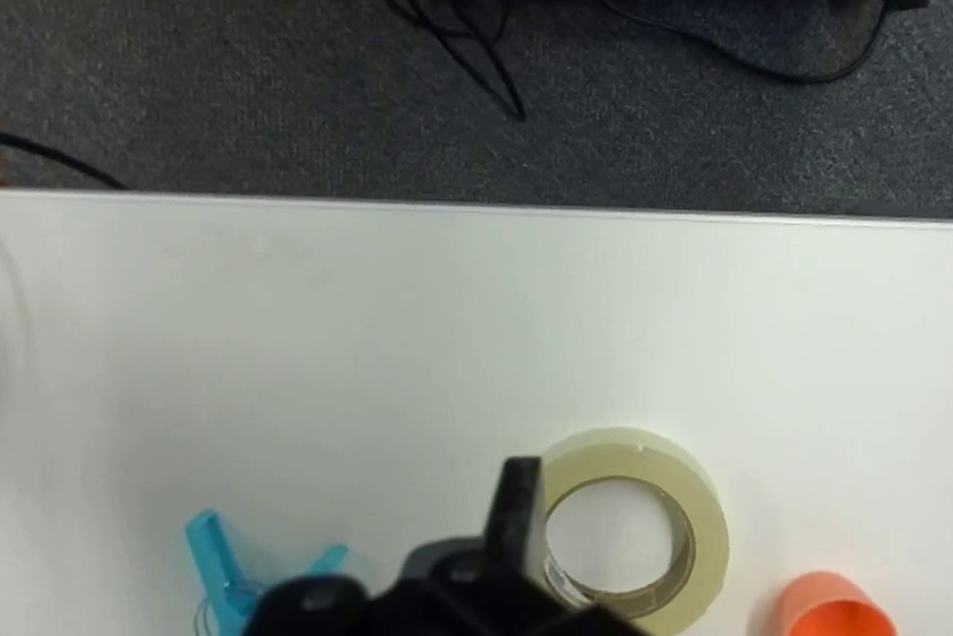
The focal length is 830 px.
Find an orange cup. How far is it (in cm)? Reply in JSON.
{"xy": [839, 634], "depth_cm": 46.4}
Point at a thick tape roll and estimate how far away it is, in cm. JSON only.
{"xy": [602, 455], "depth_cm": 41.8}
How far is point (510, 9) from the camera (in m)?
1.106
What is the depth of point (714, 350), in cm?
43.2
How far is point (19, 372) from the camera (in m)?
0.437
